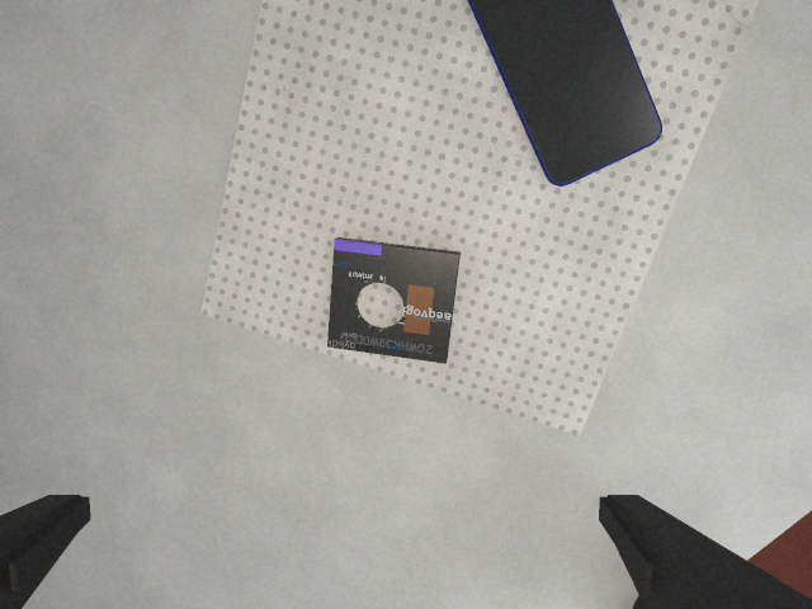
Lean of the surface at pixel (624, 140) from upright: 90°
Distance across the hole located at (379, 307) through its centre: 3.4 centimeters
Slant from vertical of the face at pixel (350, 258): 90°
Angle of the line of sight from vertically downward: 16°
